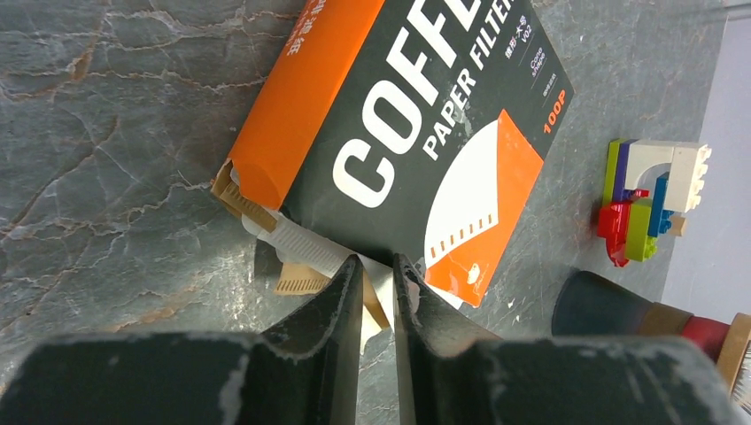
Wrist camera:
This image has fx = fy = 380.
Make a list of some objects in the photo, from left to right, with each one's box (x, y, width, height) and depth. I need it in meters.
- coffee paper filter box: [213, 0, 361, 306]; 0.141 m
- dark cylindrical container: [552, 271, 101, 65]; 0.390 m
- colorful toy brick: [597, 201, 35, 66]; 0.399 m
- colorful toy brick: [601, 139, 24, 68]; 0.406 m
- colorful toy brick: [613, 139, 24, 63]; 0.412 m
- colorful toy brick: [625, 198, 32, 63]; 0.410 m
- colorful toy brick: [647, 173, 28, 64]; 0.392 m
- colorful toy brick: [668, 215, 19, 21]; 0.638 m

